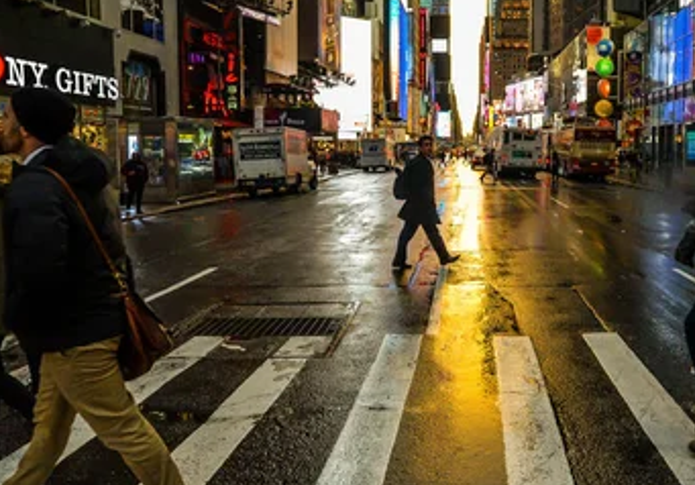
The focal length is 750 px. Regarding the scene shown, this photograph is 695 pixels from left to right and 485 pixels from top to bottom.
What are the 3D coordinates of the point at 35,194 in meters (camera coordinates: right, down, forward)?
(-1.23, -0.20, 3.18)

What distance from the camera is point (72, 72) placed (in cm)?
2847

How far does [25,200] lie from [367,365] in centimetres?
378

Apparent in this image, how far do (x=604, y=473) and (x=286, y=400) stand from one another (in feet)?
7.92

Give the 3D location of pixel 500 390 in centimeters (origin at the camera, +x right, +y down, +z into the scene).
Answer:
(116, 112, 562)

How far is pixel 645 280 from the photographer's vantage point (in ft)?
33.4

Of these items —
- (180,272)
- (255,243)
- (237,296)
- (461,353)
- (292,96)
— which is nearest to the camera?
(461,353)

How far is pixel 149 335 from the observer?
3.53 meters

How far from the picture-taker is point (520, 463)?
4.26 m

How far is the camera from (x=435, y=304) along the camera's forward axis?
8.92 m

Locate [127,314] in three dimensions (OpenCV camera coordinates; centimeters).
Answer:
(-95, 31, 344)

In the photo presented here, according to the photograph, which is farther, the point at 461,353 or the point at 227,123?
the point at 227,123

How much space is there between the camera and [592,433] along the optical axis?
15.4ft

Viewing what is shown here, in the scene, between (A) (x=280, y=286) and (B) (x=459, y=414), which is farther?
(A) (x=280, y=286)

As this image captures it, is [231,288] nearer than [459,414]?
No

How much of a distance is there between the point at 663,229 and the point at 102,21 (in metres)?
24.5

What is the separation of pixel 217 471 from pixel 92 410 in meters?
1.21

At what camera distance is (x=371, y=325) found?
7998 mm

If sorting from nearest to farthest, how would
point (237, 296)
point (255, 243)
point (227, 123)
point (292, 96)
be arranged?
point (237, 296)
point (255, 243)
point (227, 123)
point (292, 96)

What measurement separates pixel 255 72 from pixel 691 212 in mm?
50898

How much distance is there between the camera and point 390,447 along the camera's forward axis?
462 cm

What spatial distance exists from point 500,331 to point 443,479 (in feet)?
11.7

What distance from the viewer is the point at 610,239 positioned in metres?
14.8
